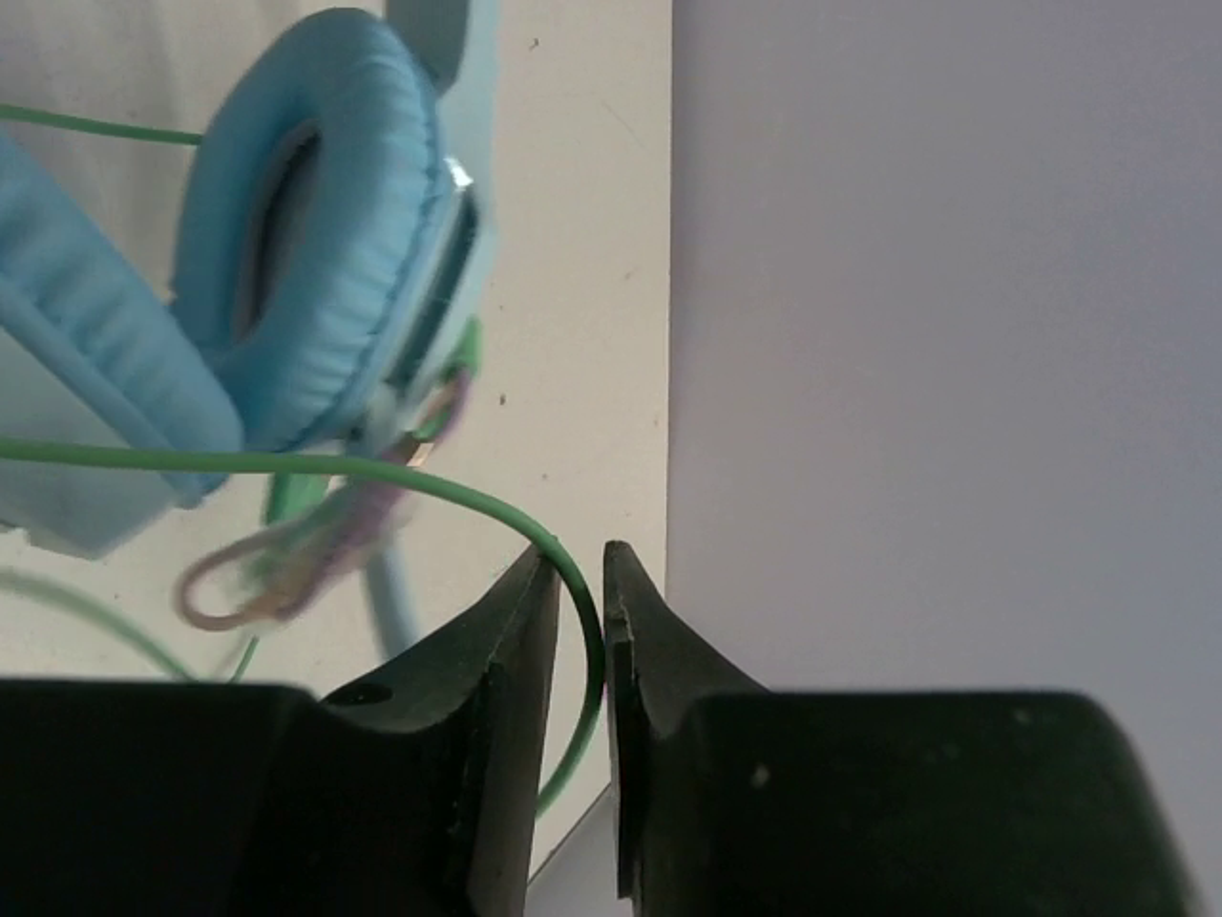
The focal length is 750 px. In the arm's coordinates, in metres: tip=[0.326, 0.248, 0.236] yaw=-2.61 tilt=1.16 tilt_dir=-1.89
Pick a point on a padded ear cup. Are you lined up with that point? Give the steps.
Padded ear cup: at (337, 90)
Spot straight below the gripper: (49, 439)
Error right in the picture ≈ 0.011 m
Error up in the picture ≈ 0.096 m
Picture right, in the arm's axes = (cos(yaw), sin(yaw)) = (cos(-2.61), sin(-2.61)) = (-0.862, -0.507)
Picture up, in the arm's axes = (-sin(yaw), cos(yaw)) = (0.507, -0.862)
Move = error right · picture right + error up · picture up = 0.011 · (-0.862, -0.507) + 0.096 · (0.507, -0.862) = (0.039, -0.088) m
Goal = tip + move = (0.326, 0.248) + (0.039, -0.088) = (0.365, 0.160) m
Length of the move = √(0.039² + (-0.088)²) = 0.096 m
Lined up (within 0.02 m)? 0.096 ≥ 0.02, so no
